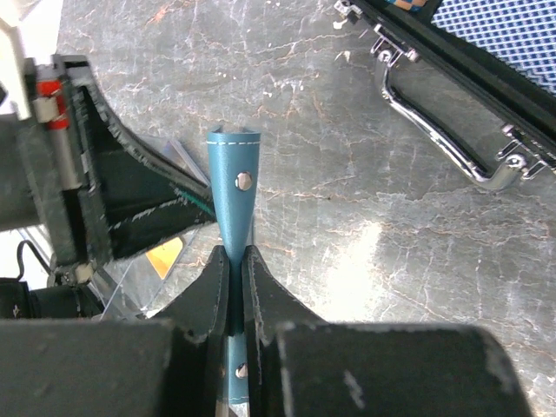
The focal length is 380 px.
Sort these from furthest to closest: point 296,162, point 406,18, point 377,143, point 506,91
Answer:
1. point 296,162
2. point 377,143
3. point 406,18
4. point 506,91

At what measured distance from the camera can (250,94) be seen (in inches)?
13.21

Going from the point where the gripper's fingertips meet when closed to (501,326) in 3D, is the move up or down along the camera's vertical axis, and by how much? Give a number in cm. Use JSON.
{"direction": "down", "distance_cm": 5.1}

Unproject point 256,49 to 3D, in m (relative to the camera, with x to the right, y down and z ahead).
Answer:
(-0.019, -0.140, 0.330)

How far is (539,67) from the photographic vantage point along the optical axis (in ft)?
0.64

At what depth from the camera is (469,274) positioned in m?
0.24

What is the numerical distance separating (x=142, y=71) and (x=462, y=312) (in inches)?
15.85

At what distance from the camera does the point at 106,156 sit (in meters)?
0.18

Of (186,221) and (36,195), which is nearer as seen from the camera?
(36,195)

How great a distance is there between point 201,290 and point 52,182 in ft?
0.34

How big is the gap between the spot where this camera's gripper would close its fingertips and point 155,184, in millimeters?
77

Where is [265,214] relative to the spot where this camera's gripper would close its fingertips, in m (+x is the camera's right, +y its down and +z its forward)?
(0.004, -0.013, 0.180)

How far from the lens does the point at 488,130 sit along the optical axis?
0.23 meters

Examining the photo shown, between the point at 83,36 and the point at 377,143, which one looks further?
the point at 83,36

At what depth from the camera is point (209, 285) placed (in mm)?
98

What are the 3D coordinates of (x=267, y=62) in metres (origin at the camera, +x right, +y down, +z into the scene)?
(-0.010, -0.126, 0.324)

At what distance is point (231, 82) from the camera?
13.72 inches

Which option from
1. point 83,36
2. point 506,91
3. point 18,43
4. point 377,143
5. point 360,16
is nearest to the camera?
point 18,43

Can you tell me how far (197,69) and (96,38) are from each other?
226 mm

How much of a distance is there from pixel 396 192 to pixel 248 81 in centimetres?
16.7

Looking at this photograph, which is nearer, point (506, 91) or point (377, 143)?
point (506, 91)

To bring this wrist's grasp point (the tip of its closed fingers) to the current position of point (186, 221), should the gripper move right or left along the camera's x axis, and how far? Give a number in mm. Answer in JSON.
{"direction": "left", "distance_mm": 39}

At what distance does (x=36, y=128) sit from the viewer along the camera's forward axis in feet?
0.47

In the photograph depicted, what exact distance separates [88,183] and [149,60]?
0.31m

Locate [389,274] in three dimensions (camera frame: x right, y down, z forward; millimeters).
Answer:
(76, 46, 267)

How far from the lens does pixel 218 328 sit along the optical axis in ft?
0.23

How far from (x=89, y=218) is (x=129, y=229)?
0.088 ft
